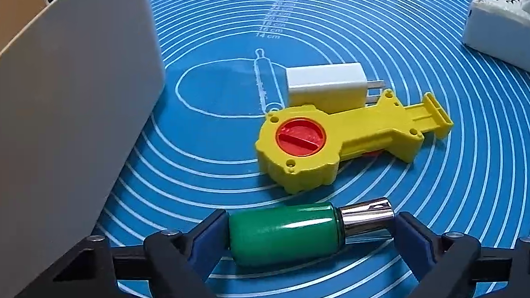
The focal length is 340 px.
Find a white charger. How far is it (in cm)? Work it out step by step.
Pixel: (326, 89)
Endpoints: (287, 91), (372, 86)
Apparent size = sqrt((372 - 287)**2 + (91 - 86)**2) = 85 px
Physical size ~ 4.9 cm
Distance = focal length * physical size / apparent size = 340 * 4.9 / 85 = 19.6 cm
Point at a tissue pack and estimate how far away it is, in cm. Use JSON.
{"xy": [513, 33], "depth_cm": 24.2}
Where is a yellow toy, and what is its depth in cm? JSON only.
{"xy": [342, 139], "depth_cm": 17.8}
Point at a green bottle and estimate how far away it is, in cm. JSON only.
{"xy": [285, 232], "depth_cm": 13.2}
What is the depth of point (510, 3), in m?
0.24
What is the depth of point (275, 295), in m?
0.15
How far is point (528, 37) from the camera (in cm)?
23.7
